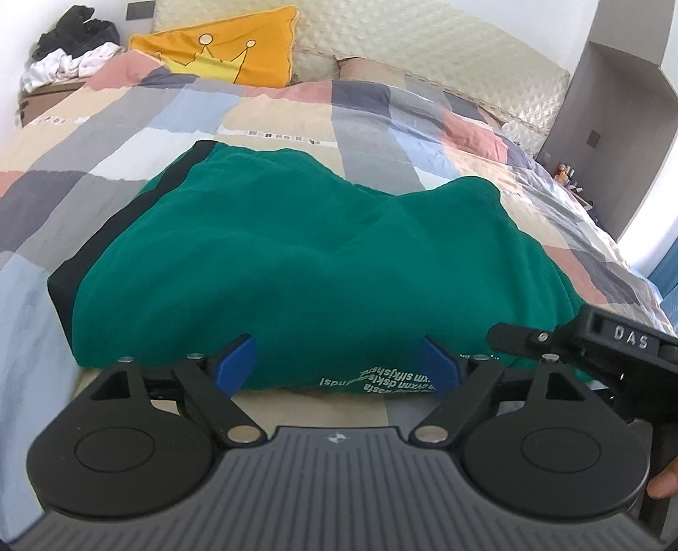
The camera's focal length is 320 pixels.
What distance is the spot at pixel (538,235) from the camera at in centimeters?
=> about 59.9 cm
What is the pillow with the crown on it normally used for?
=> Resting your head on
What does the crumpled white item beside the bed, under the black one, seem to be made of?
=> Fabric
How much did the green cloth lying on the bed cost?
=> I can't tell what the green cloth cost from a photo.
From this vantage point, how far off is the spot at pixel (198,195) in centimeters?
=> about 24.7 cm
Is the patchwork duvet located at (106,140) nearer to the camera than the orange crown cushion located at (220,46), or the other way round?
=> the patchwork duvet
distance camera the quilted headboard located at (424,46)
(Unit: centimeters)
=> about 94.7 cm
